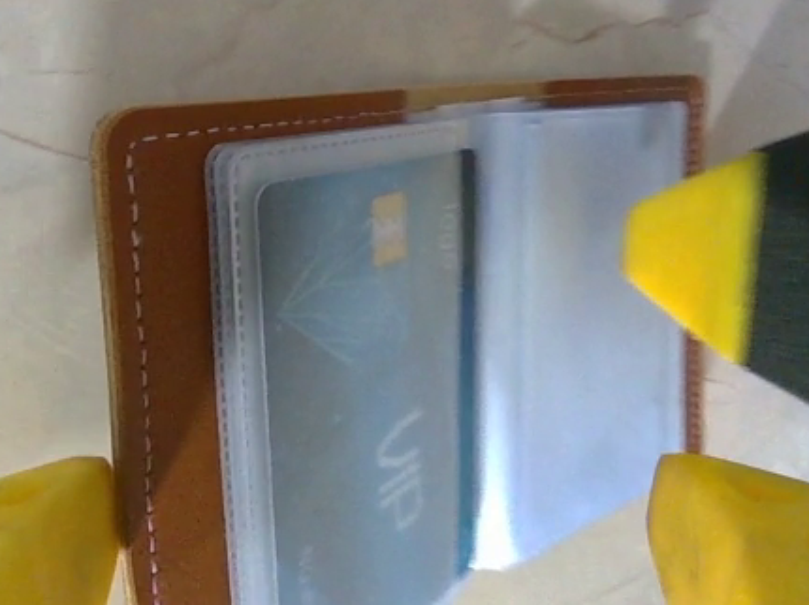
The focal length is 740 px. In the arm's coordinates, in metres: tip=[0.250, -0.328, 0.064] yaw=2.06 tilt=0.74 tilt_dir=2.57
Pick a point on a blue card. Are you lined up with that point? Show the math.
Blue card: pixel (365, 284)
Spot straight below the gripper: (277, 430)
Error right in the picture: about 0.017 m
Error up in the picture: about 0.021 m
Picture right, in the arm's axes = (cos(yaw), sin(yaw)) = (cos(2.06), sin(2.06)) = (-0.470, 0.883)
Picture up, in the arm's axes = (-sin(yaw), cos(yaw)) = (-0.883, -0.470)
Move = error right * picture right + error up * picture up = 0.017 * (-0.470, 0.883) + 0.021 * (-0.883, -0.470) = (-0.027, 0.005) m
New position = tip + move = (0.250, -0.328) + (-0.027, 0.005) = (0.223, -0.323) m
Distance to move = sqrt((-0.027)^2 + 0.005^2) = 0.027 m
Lined up (within 0.02 m)? 0.027 >= 0.02, so no
